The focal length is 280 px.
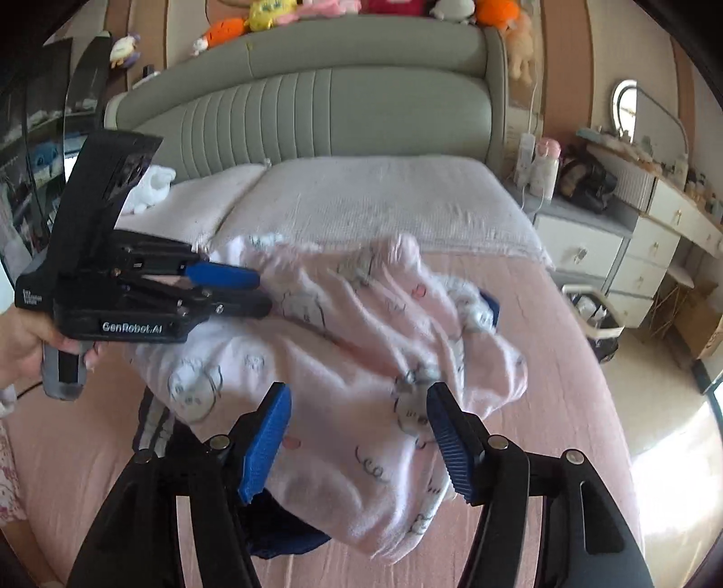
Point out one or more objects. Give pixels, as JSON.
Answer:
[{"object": "pink pajamas", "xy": [344, 361]}]

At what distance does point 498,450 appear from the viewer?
2.76 inches

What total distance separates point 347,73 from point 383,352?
85.4 centimetres

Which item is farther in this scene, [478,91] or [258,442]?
[478,91]

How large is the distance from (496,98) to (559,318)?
72.4cm

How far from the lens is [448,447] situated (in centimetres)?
9.1

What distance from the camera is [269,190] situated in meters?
0.59

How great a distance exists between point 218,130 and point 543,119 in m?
1.17

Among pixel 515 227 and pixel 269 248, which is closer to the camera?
pixel 269 248

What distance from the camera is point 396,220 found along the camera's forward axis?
49.2cm

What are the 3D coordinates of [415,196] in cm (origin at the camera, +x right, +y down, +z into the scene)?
(11.3, -23.8, 54.1)

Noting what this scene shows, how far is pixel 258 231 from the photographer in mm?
493

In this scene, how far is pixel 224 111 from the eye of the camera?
0.65m

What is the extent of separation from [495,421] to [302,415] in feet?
0.66

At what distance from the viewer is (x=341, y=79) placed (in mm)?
607

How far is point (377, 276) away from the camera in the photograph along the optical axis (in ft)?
0.58

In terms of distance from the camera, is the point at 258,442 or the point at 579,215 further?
the point at 579,215

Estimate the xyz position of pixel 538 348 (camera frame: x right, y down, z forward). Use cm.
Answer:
(22.5, 4.8, 29.9)
